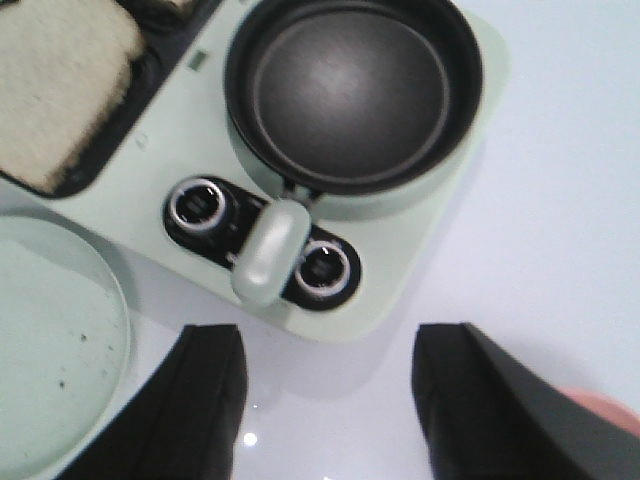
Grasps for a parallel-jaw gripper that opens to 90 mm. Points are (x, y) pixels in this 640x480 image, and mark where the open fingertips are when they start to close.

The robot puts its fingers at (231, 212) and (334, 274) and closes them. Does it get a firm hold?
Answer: Yes

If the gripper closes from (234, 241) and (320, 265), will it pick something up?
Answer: Yes

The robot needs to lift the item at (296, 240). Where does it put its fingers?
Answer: [[237, 241], [314, 270]]

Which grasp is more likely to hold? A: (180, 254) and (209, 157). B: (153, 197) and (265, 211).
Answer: A

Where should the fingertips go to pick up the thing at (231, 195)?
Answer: [[203, 245], [204, 171]]

